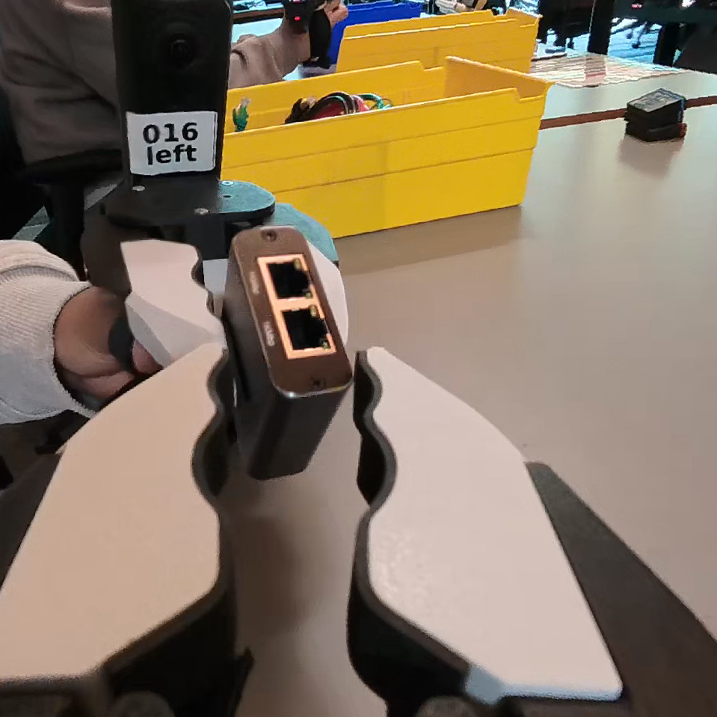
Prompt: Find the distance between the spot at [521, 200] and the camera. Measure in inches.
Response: 22.6 inches.

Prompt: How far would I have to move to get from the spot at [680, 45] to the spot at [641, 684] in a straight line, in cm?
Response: 368.5 centimeters.

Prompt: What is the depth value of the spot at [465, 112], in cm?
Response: 50.2 centimeters.

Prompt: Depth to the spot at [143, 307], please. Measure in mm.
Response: 186 millimeters.

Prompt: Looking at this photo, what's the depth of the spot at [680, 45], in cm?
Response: 309.8 centimeters.

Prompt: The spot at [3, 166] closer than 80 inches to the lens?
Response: Yes.

